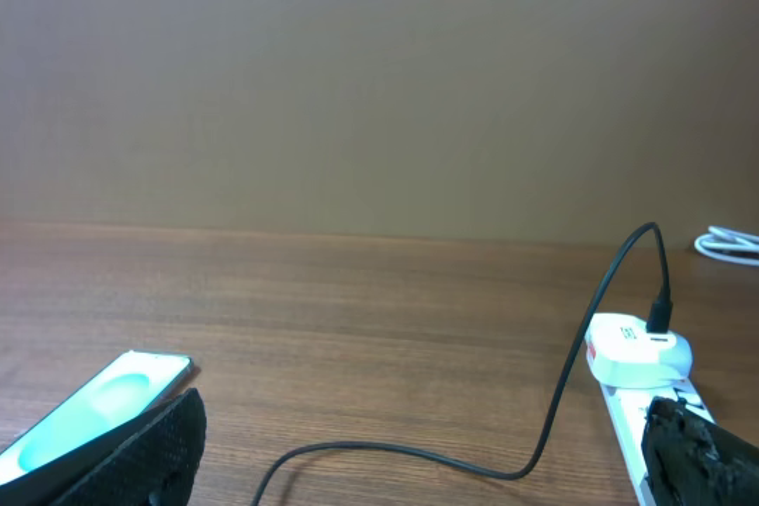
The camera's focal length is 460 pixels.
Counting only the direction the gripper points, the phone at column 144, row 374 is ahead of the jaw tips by 220 mm.
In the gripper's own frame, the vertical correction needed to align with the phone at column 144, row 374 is 173 mm down.
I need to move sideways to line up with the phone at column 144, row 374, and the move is 231 mm to the left.
